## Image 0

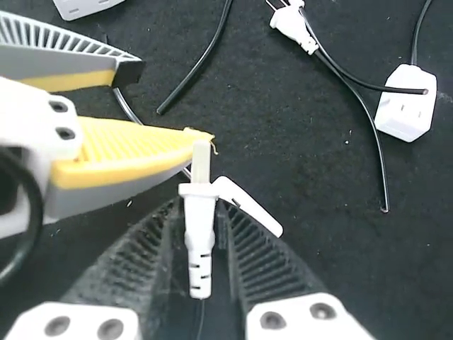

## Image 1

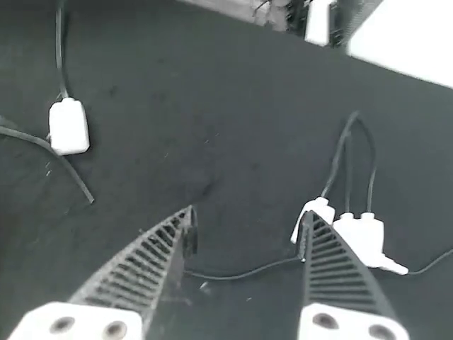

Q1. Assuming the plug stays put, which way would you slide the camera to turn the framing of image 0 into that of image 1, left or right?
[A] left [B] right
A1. B

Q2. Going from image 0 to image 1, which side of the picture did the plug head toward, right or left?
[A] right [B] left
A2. B

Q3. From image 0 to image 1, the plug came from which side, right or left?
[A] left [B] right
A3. B

